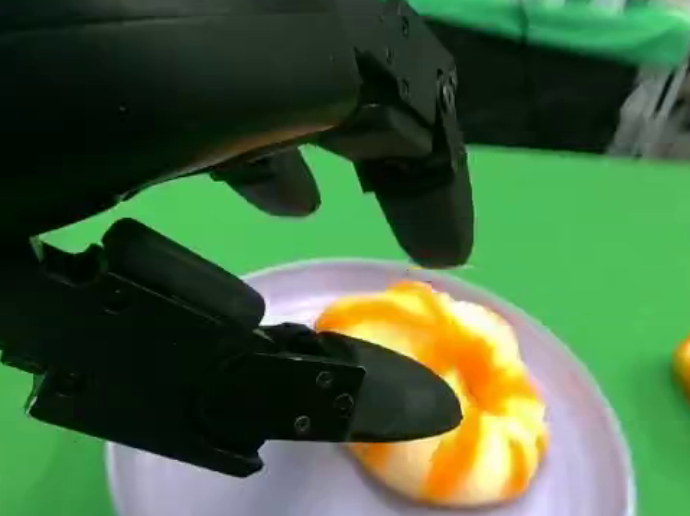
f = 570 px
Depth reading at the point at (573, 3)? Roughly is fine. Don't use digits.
Eighty-one centimetres.

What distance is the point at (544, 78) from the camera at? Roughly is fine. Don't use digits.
Eighty-four centimetres.

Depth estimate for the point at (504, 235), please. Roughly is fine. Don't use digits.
Thirty-nine centimetres.

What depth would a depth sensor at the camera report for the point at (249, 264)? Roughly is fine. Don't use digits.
Thirty-three centimetres.

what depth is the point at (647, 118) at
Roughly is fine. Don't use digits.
Eighty-nine centimetres.

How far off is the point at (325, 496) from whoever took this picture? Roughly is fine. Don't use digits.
Twenty-one centimetres.

